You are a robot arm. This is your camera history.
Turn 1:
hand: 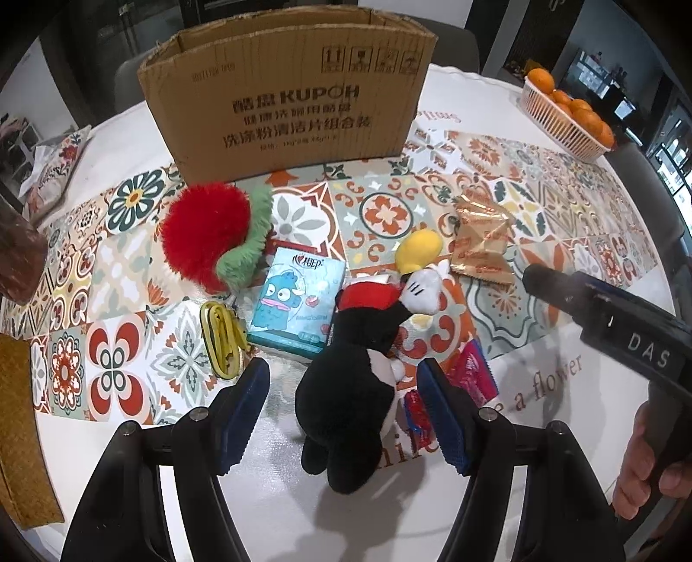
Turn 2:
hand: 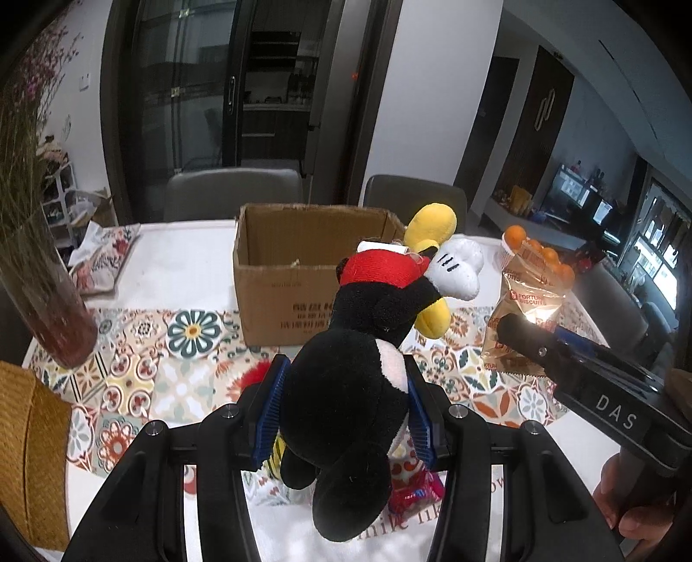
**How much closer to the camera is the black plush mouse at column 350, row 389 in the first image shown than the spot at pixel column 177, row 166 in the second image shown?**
1082 mm

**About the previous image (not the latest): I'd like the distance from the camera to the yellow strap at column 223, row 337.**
166 mm

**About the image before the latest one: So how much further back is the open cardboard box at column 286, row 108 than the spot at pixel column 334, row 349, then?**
36 mm

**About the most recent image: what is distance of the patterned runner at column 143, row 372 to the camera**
291 mm

